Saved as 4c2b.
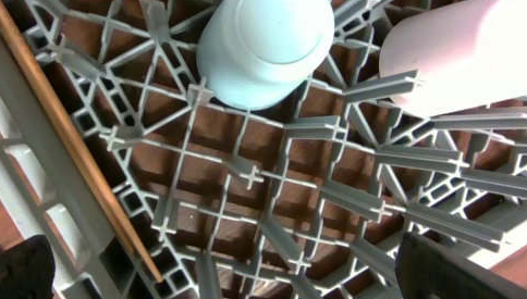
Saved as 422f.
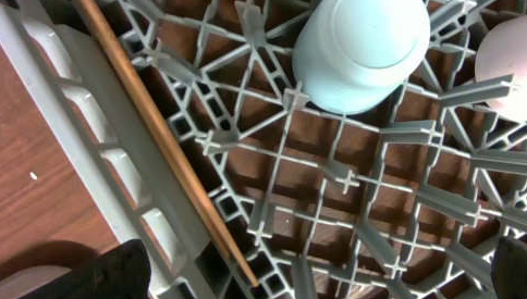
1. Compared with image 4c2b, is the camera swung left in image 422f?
Yes.
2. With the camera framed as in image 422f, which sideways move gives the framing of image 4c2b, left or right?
Right.
